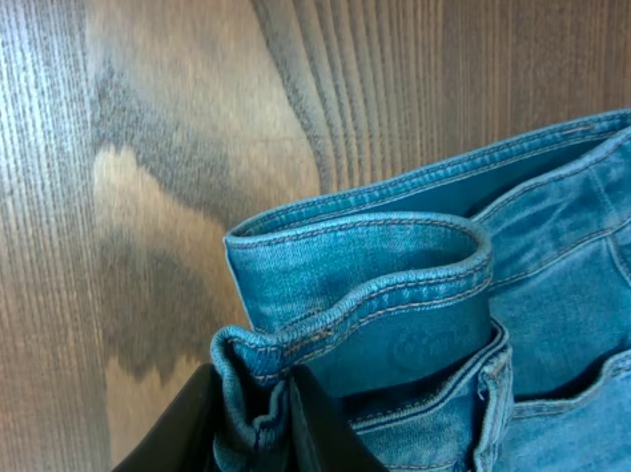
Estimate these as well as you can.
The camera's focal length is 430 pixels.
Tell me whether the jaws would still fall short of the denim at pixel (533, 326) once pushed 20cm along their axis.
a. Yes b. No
b
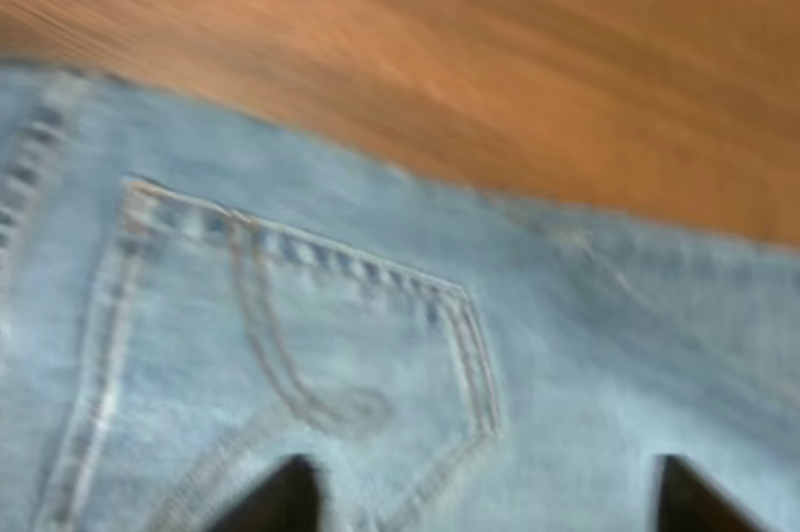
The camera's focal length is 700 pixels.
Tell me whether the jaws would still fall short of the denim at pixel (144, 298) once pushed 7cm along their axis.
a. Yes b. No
a
